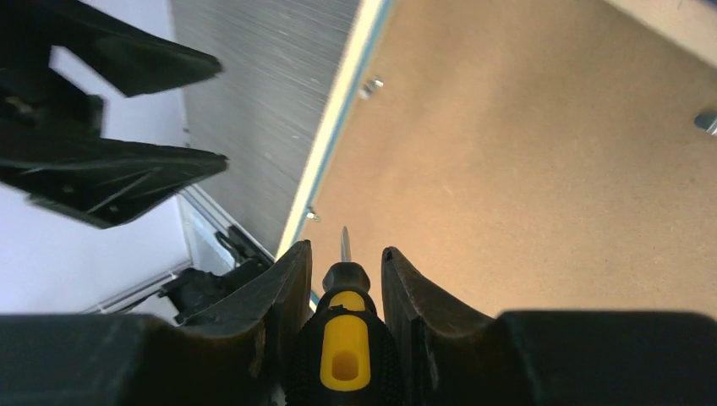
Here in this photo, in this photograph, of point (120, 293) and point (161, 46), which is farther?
point (120, 293)

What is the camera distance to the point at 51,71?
8.18 inches

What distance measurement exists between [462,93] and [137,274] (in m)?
0.781

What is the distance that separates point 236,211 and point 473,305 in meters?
0.406

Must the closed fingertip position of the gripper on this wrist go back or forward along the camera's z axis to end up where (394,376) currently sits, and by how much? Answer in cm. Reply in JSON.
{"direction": "back", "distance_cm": 6.2}

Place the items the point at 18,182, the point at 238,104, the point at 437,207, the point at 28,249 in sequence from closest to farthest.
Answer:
the point at 18,182, the point at 437,207, the point at 238,104, the point at 28,249

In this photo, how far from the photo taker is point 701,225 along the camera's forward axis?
174 millimetres

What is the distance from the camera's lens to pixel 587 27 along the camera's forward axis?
0.181m

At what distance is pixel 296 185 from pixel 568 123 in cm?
29.5

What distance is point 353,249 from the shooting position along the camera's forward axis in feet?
1.270

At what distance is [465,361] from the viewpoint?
0.048m

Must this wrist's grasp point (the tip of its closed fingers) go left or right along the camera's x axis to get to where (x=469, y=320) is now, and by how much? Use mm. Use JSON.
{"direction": "right", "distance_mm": 26}

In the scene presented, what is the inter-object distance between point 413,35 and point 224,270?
59.6 cm

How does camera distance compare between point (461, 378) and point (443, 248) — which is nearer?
point (461, 378)

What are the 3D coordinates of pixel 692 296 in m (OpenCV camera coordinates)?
(0.175, 0.046, 0.187)

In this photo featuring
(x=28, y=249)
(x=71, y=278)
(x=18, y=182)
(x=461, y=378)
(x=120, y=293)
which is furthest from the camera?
(x=120, y=293)

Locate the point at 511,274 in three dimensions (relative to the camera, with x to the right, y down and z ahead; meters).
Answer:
(0.112, 0.047, 0.258)

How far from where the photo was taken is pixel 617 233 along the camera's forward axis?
20.1 cm

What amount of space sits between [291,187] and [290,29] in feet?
0.572

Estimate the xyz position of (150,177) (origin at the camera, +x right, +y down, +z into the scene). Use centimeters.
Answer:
(-11.6, -1.7, 20.7)

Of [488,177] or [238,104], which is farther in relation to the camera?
[238,104]

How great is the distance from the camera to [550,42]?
19.5 centimetres

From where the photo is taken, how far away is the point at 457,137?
0.832 feet

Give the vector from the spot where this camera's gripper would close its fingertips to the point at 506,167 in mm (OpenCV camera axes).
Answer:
(101, -44, 87)

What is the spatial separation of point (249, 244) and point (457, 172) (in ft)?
1.313

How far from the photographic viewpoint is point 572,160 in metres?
0.208

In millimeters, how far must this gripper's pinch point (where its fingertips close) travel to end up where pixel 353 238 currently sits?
232
